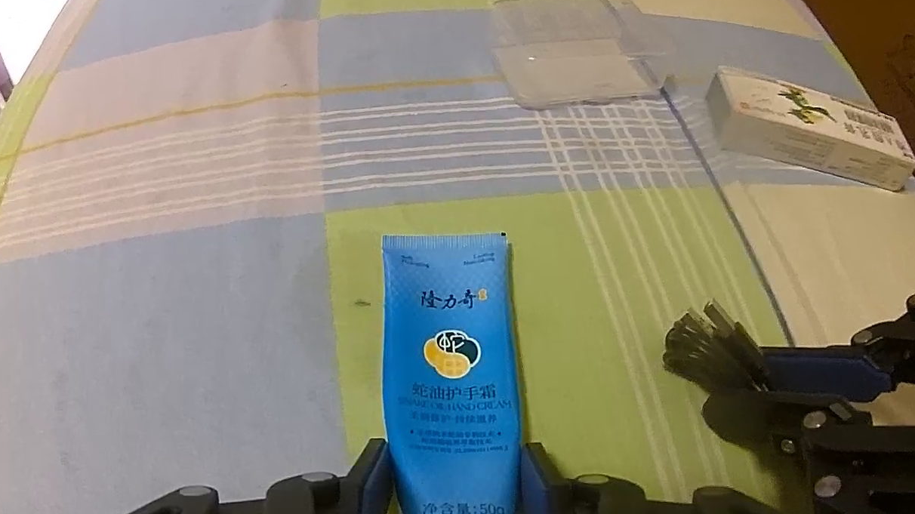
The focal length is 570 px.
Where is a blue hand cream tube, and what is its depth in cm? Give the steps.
Position in the image: (450, 395)
Edge pixels: (385, 423), (519, 418)
Span in the image = sqrt((519 - 385)^2 + (423 - 418)^2) = 134 px
True span: about 3.8 cm
Depth = focal length * true span / span in the image = 570 * 3.8 / 134 = 16.2 cm
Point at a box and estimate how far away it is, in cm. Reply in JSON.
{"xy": [760, 115], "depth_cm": 22.7}
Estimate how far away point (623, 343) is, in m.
0.198
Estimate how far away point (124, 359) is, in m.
0.183
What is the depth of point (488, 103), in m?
0.254
